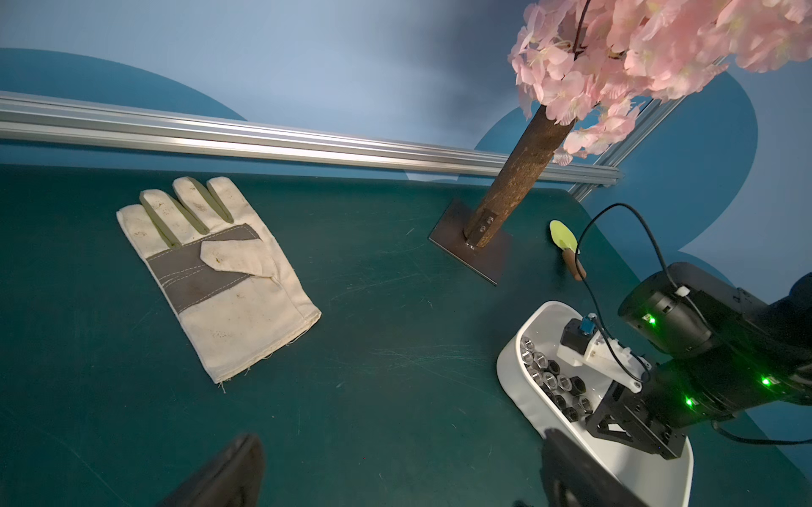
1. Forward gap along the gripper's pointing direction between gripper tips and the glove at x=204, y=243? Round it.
Approx. 25 cm.
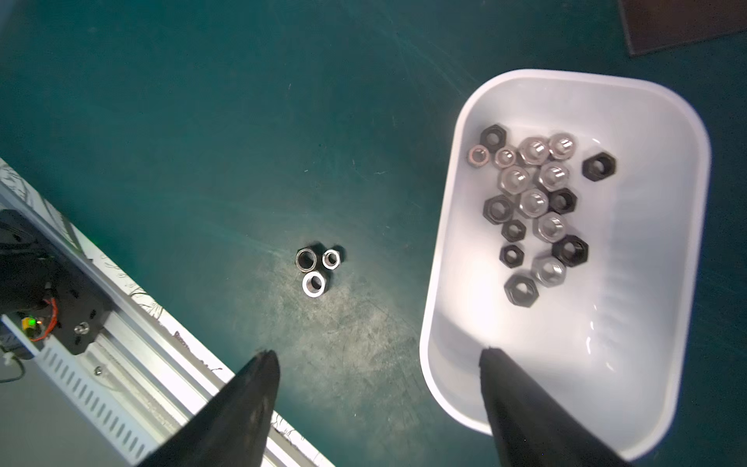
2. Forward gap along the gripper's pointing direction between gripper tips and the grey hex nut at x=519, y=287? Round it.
Approx. 13 cm.
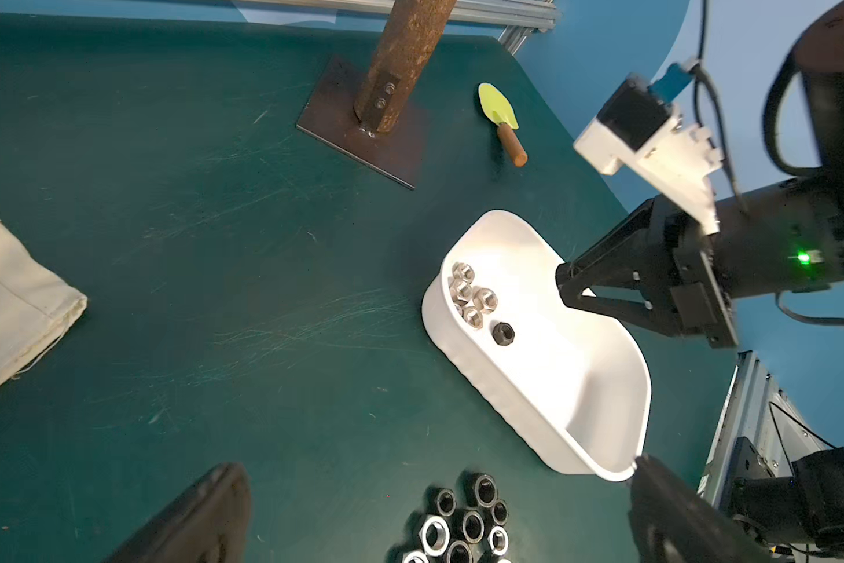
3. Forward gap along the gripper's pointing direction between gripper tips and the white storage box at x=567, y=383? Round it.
Approx. 25 cm.
